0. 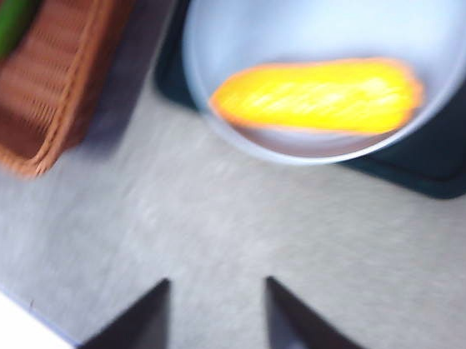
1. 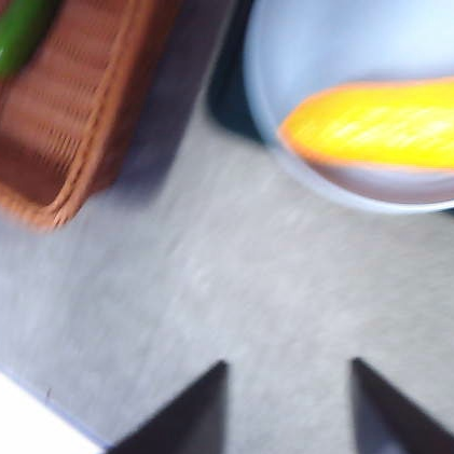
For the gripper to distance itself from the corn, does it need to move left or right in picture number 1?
left
